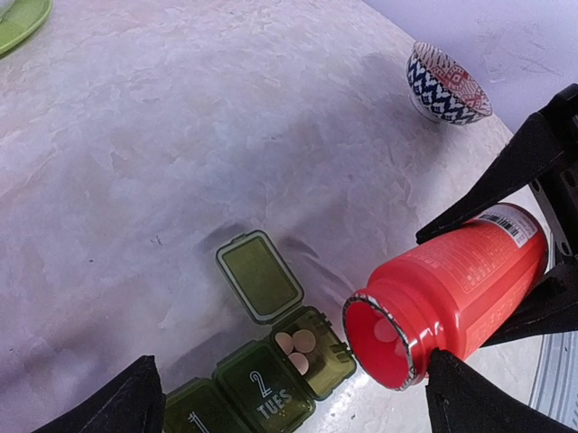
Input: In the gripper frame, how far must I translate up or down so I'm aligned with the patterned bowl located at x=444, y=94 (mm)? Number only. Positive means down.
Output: -76
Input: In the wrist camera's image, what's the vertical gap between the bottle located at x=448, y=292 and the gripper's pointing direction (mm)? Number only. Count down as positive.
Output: -23
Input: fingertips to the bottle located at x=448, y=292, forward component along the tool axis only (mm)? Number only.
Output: 12
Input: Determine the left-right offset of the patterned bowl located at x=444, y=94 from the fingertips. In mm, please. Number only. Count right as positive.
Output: 150
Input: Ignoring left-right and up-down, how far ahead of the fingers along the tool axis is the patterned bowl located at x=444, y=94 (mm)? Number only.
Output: 231
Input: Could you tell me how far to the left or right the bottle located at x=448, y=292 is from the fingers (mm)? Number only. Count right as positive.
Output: 51
